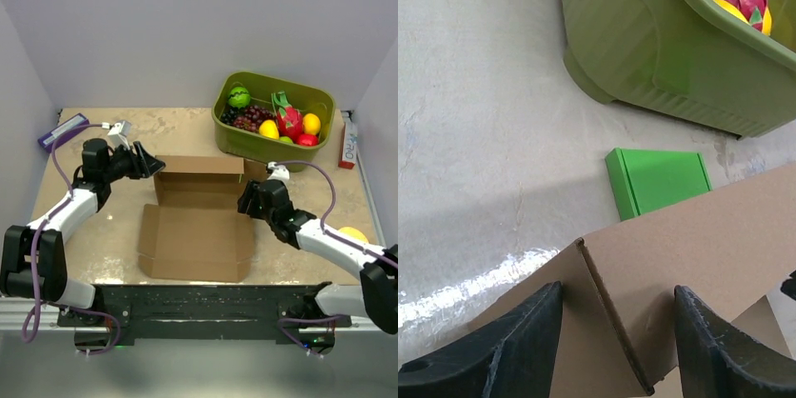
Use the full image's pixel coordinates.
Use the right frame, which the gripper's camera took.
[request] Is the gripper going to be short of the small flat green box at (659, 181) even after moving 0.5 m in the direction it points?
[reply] No
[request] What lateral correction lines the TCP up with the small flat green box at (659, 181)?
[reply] For the small flat green box at (659, 181): 33 mm to the right.
